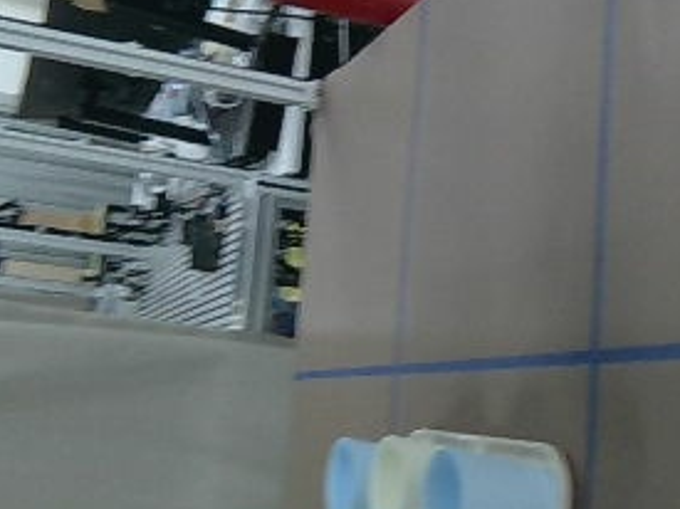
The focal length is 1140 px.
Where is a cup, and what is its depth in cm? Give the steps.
Position in the image: (488, 500)
Edge pixels: (424, 505), (557, 505)
Size in the image = 557 - 424 = 133 px
Physical size ~ 9.6 cm
Distance from the camera = focal length * physical size / size in the image = 1140 * 9.6 / 133 = 82.3 cm
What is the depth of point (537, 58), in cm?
94.1
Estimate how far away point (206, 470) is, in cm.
199.5
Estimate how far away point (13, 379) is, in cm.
187.6
